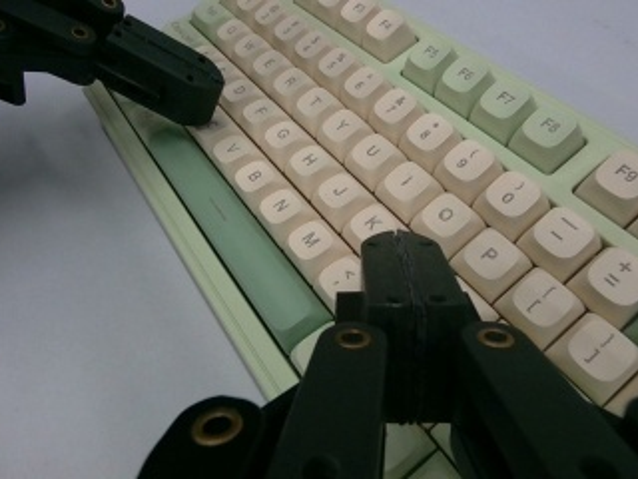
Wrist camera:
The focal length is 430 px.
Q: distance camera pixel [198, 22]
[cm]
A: 23.3 cm
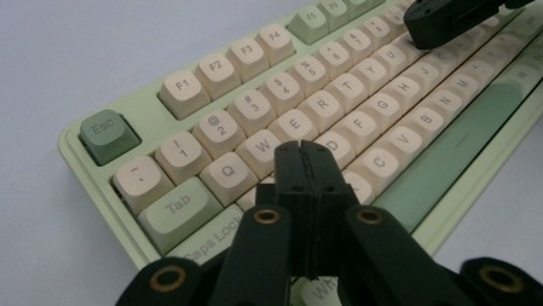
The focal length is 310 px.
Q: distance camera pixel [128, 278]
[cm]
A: 12.9 cm
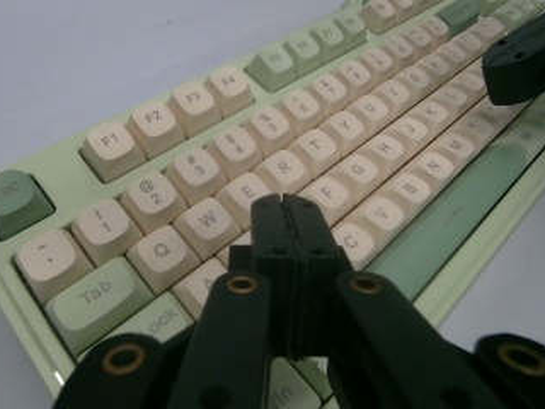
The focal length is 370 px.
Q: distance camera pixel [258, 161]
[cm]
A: 14.7 cm
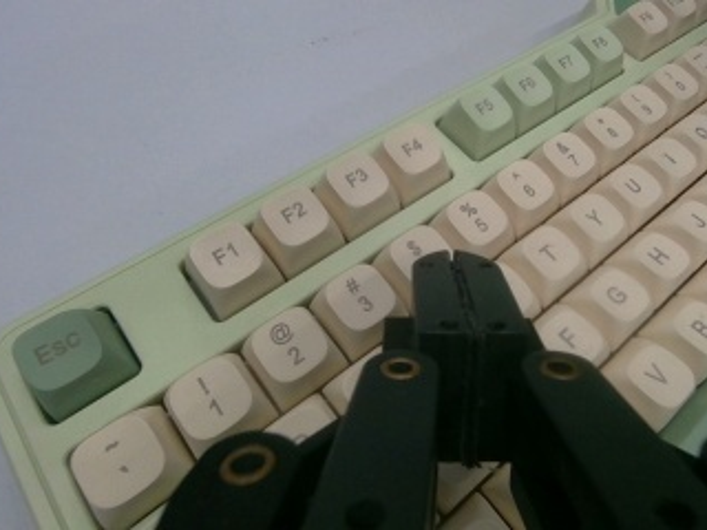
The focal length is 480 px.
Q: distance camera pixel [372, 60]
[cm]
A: 21.5 cm
